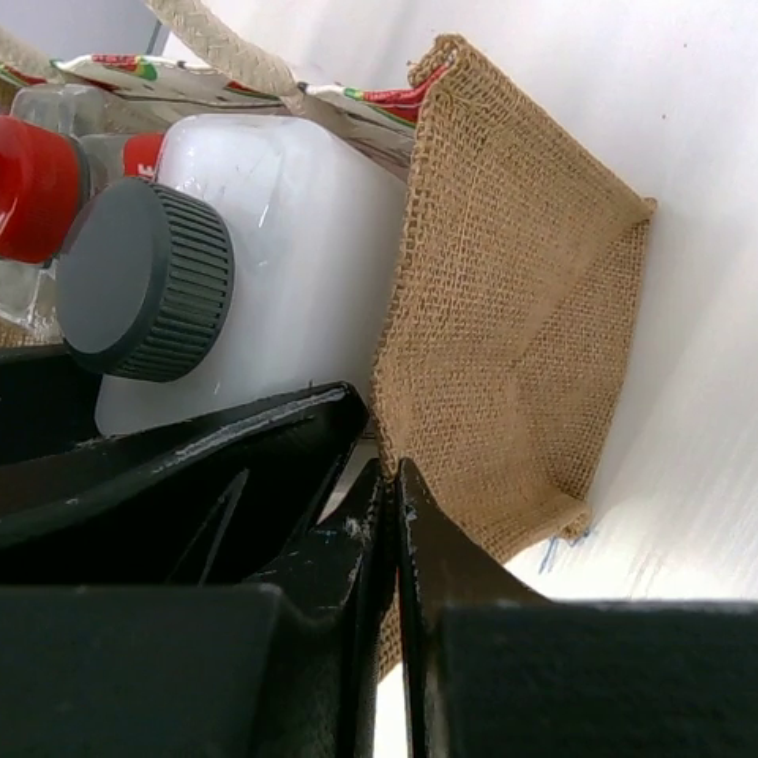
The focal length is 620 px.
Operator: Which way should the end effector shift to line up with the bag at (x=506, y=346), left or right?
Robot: right
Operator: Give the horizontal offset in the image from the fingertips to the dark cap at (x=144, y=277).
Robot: 1.5 inches to the left
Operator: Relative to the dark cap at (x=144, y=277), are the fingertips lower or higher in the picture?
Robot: lower
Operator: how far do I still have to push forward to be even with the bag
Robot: approx. 1.5 inches
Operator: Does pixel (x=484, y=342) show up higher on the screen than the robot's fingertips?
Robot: yes
